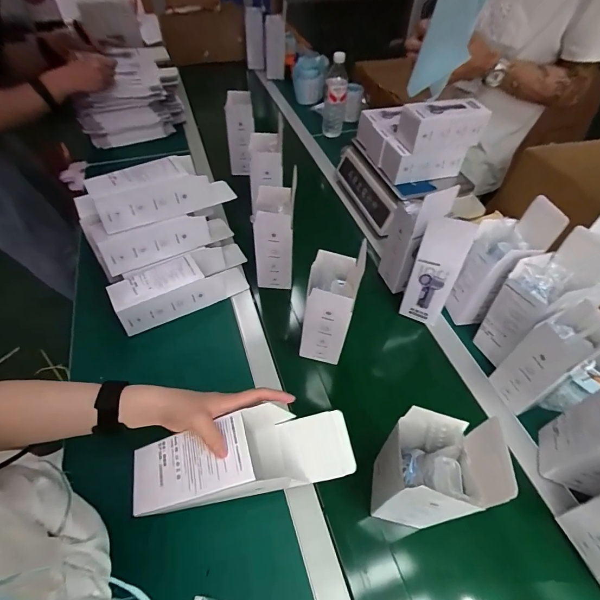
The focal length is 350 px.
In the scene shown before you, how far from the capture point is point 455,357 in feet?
2.165

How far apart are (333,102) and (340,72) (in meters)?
0.082

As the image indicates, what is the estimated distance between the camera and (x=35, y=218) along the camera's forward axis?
1067mm

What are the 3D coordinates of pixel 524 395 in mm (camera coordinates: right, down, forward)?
(345, 147, 537)

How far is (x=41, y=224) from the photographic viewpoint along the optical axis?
109.2cm

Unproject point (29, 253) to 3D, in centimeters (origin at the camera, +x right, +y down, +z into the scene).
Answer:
(-86.9, -15.0, 111.9)

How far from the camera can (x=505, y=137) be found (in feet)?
2.849

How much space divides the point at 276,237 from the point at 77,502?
468 millimetres

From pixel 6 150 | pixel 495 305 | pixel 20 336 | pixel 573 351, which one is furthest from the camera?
pixel 20 336

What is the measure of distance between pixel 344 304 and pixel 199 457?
26.3 cm

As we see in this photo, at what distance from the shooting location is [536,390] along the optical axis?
50.5 cm

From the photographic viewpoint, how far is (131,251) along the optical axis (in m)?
0.629

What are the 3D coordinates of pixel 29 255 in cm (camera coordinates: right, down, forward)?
(-87.8, -14.3, 113.1)

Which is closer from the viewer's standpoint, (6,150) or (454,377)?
(454,377)

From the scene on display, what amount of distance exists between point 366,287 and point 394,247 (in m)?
0.134

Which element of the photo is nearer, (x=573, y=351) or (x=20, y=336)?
(x=573, y=351)

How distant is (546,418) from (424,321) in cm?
24.4

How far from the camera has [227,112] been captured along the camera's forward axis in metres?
0.847

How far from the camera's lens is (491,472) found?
321mm

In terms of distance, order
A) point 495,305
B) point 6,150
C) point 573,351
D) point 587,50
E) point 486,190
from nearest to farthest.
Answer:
point 573,351, point 495,305, point 587,50, point 486,190, point 6,150

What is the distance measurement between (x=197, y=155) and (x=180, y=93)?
0.201 m

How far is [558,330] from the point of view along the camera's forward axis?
0.496 metres

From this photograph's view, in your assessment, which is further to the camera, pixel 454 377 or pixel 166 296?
pixel 454 377
